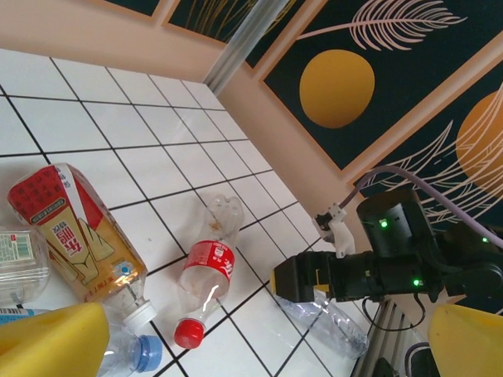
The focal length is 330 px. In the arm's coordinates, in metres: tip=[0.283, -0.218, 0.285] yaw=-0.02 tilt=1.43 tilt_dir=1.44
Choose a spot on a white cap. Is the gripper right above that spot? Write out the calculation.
White cap: at (146, 312)
Spot straight below the gripper: below the image
Gap right in the image ≈ 0.030 m
Gap up in the image ≈ 0.136 m
Image right, in the arm's axes = (cos(yaw), sin(yaw)) = (cos(-0.02), sin(-0.02)) = (1.000, -0.020)
Image up, in the arm's axes = (-sin(yaw), cos(yaw)) = (0.020, 1.000)
Move = gap right · image right + gap up · image up = 0.030 · (1.000, -0.020) + 0.136 · (0.020, 1.000) = (0.033, 0.135) m
New position = tip + move = (0.283, -0.218) + (0.033, 0.135) = (0.316, -0.083) m
Distance to move = √(0.033² + 0.135²) = 0.139 m
Lined up (within 0.02 m)? 0.139 ≥ 0.02, so no
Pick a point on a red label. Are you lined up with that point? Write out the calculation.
Red label: at (214, 254)
Spot straight below the gripper: below the image
Gap right in the image ≈ 0.082 m
Gap up in the image ≈ 0.232 m
Image right, in the arm's axes = (cos(yaw), sin(yaw)) = (cos(-0.02), sin(-0.02)) = (1.000, -0.020)
Image up, in the arm's axes = (-sin(yaw), cos(yaw)) = (0.020, 1.000)
Move = gap right · image right + gap up · image up = 0.082 · (1.000, -0.020) + 0.232 · (0.020, 1.000) = (0.087, 0.230) m
New position = tip + move = (0.283, -0.218) + (0.087, 0.230) = (0.370, 0.012) m
Distance to move = √(0.087² + 0.230²) = 0.246 m
Lined up (within 0.02 m)? 0.246 ≥ 0.02, so no
